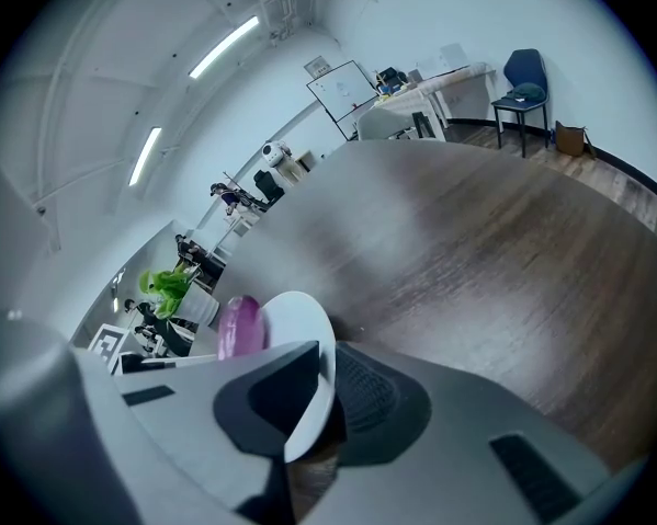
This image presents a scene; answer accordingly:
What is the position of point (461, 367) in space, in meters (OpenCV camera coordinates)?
(0.072, 0.057, 0.066)

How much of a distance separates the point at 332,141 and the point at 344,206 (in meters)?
4.005

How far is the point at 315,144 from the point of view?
327.5 centimetres

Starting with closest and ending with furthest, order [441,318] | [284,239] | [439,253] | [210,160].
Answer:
[441,318] < [439,253] < [284,239] < [210,160]

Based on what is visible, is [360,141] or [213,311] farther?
[360,141]

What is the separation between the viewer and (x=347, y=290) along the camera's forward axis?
15.7cm

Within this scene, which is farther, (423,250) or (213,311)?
(213,311)

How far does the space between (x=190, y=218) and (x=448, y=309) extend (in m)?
5.541

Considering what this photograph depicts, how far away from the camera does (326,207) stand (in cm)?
32.4

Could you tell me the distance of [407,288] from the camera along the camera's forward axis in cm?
11.8

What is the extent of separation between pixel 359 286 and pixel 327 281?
45mm

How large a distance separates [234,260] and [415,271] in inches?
27.86

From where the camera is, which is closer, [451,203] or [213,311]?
[451,203]

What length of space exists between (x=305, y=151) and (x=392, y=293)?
4.125m

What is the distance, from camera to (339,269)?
18.4cm

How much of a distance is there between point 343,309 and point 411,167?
22.5cm

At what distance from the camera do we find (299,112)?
9.198 feet

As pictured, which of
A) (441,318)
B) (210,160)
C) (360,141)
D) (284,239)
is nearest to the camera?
(441,318)

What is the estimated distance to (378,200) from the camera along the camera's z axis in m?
0.217

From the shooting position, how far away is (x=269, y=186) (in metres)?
3.582

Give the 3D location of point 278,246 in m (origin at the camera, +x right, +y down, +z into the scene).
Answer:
(-0.116, -0.038, 0.372)

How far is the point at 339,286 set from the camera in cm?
16.8

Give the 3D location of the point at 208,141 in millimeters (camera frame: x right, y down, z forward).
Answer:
(-2711, -2745, 2800)
